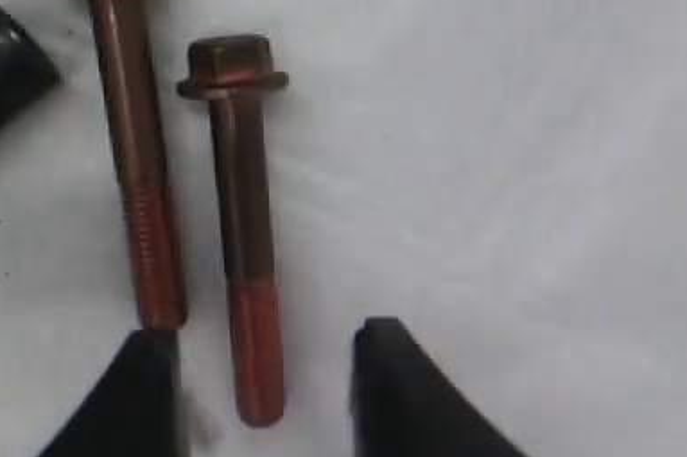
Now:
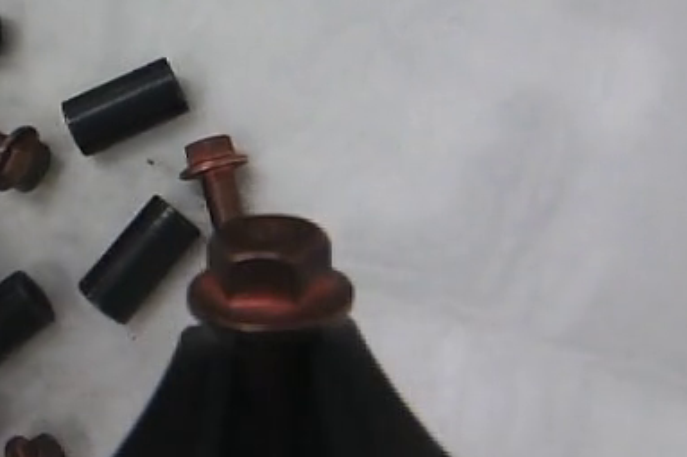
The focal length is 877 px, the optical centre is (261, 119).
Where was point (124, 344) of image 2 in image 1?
out of view
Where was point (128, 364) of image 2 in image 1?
out of view
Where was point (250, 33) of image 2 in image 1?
out of view
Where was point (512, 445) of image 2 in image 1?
hidden
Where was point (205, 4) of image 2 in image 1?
out of view
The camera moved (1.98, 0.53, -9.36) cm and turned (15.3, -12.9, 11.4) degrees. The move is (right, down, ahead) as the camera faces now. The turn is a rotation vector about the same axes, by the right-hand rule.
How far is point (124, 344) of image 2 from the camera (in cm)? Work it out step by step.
Same point in image 1: out of view, so can't triangulate
Estimated depth: about 24.5 cm
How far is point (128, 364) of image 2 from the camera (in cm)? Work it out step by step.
Same point in image 1: out of view, so can't triangulate
Estimated depth: about 24.4 cm
